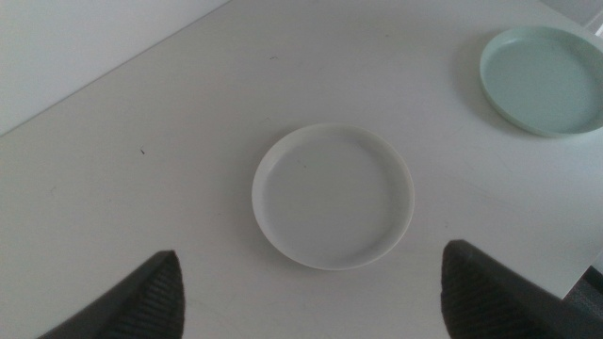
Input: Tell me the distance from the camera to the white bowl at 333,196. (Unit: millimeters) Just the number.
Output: 516
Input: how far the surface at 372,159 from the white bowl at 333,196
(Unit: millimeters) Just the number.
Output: 74
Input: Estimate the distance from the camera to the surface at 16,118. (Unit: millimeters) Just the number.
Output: 567
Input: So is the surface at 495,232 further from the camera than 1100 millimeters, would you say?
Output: no
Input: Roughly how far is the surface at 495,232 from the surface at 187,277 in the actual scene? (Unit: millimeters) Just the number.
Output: 350
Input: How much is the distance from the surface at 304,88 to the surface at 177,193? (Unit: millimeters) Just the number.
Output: 233
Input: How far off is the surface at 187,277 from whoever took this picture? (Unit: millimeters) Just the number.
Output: 473
